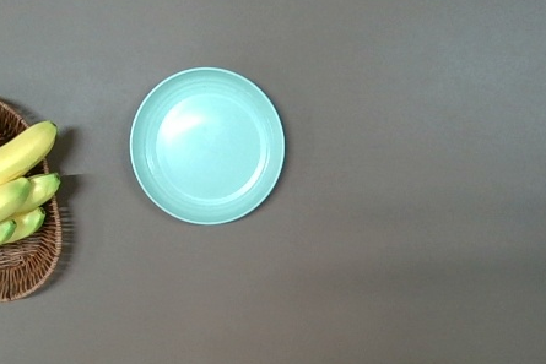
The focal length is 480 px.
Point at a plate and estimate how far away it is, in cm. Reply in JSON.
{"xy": [206, 145], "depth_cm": 63.0}
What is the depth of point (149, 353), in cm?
70.2
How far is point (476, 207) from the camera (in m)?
0.646
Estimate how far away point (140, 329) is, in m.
0.693
